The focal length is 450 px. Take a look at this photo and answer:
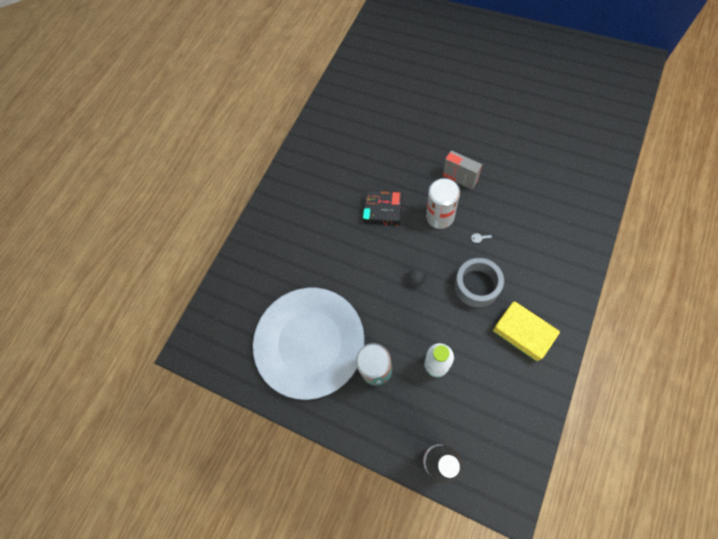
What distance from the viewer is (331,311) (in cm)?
101.2

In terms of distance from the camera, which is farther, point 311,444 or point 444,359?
point 311,444

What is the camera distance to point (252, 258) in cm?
108.8

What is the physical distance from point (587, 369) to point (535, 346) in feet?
2.50

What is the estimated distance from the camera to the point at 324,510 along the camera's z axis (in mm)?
1441

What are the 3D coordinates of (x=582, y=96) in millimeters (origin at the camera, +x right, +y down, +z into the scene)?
(581, -450, 1170)

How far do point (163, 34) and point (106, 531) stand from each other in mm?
2230

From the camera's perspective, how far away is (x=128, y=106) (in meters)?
2.15

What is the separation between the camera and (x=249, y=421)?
5.130ft

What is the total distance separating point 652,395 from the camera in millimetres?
1475

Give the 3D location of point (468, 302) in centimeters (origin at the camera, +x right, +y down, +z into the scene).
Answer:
(23.9, 7.2, 98.2)

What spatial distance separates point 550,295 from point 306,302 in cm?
54.3

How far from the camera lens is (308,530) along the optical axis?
1.43m

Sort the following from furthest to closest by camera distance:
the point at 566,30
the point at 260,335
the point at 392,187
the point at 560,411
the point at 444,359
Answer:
the point at 566,30 → the point at 392,187 → the point at 260,335 → the point at 560,411 → the point at 444,359

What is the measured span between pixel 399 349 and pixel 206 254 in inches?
44.17

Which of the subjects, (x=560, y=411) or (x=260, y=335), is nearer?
(x=560, y=411)

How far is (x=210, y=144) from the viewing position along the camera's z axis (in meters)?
2.02
